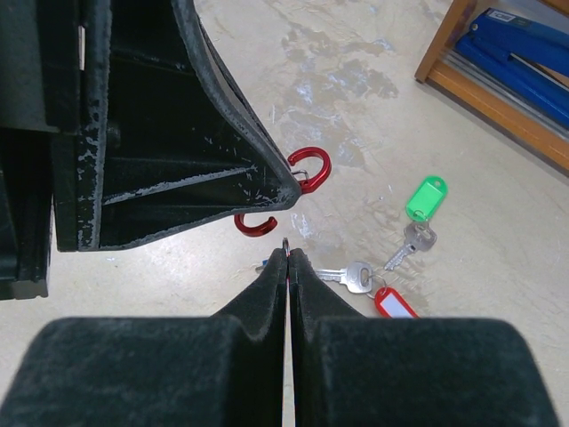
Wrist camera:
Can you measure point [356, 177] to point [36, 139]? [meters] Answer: 0.252 meters
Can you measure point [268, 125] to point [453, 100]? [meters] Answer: 0.181 meters
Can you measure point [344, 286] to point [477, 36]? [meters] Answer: 0.267 meters
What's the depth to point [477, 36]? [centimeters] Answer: 32.5 centimeters
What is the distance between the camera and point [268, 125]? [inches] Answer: 12.4 inches
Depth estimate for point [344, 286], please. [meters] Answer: 0.271 meters
